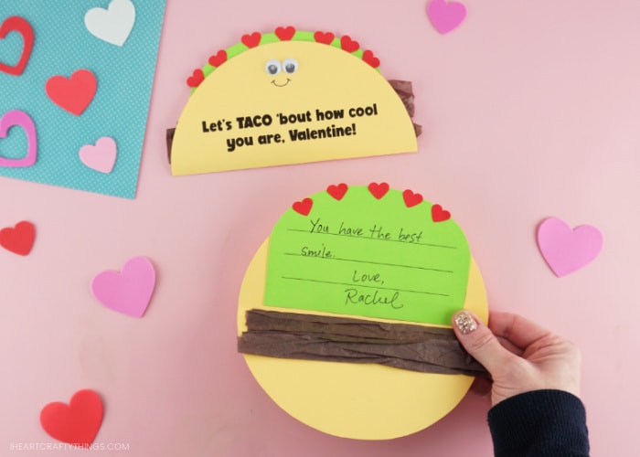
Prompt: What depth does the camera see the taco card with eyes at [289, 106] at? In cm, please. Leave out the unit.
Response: 53.3

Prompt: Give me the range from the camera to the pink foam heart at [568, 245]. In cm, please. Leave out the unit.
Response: 54.5

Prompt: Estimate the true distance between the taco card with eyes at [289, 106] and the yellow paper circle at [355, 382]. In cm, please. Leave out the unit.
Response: 18.3

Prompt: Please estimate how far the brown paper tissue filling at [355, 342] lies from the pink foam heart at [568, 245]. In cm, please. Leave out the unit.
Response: 16.1

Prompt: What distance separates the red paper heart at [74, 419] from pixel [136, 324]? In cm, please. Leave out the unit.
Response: 7.6

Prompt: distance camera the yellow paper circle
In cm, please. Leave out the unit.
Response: 50.5

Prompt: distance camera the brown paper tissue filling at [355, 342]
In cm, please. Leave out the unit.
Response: 50.9

